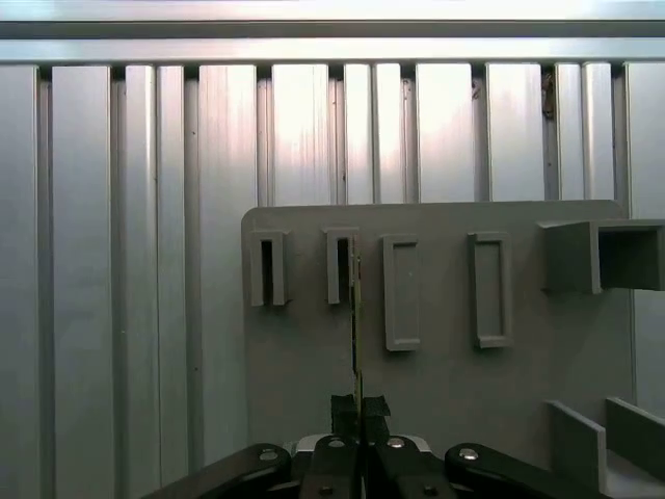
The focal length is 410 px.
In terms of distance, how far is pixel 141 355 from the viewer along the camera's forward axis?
0.221 m

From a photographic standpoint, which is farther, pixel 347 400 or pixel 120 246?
pixel 120 246

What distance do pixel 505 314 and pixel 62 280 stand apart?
0.768ft

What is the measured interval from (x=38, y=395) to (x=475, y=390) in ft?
0.765

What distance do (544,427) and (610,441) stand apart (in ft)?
0.111

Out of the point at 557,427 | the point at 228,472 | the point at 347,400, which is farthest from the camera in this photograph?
the point at 557,427

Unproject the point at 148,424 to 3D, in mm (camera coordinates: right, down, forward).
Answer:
(-98, 91, 220)

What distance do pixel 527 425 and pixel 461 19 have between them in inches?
8.85

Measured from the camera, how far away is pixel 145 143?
224mm

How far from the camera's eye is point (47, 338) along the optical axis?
22.0cm

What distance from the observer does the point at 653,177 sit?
0.229m

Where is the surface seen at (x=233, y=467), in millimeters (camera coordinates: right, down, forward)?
(-23, 50, 97)

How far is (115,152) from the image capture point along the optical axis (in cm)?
22.5

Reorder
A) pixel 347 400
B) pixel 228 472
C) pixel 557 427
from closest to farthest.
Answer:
pixel 228 472 → pixel 347 400 → pixel 557 427

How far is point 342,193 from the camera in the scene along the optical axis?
22.6 centimetres

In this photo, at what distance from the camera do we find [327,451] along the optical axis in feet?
0.347

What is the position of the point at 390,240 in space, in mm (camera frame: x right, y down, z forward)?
(30, -8, 209)

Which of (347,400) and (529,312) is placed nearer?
(347,400)

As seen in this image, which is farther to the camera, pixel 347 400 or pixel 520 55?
pixel 520 55

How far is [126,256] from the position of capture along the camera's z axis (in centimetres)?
22.3

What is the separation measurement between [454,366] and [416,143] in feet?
0.400

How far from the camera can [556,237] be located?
211 mm

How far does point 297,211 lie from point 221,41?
0.104 meters
